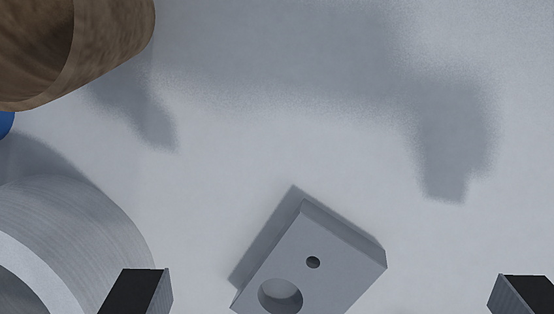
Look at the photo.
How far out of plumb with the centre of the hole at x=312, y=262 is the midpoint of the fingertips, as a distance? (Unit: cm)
2.1 centimetres
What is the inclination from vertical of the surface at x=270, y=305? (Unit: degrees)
0 deg
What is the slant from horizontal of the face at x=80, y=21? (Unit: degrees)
0 deg
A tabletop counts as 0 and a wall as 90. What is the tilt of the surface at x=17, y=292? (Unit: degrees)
90 deg
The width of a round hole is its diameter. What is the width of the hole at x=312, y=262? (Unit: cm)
0.6 centimetres
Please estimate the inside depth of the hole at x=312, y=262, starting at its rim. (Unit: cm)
0.6 centimetres
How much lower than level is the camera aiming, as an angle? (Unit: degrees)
68 deg
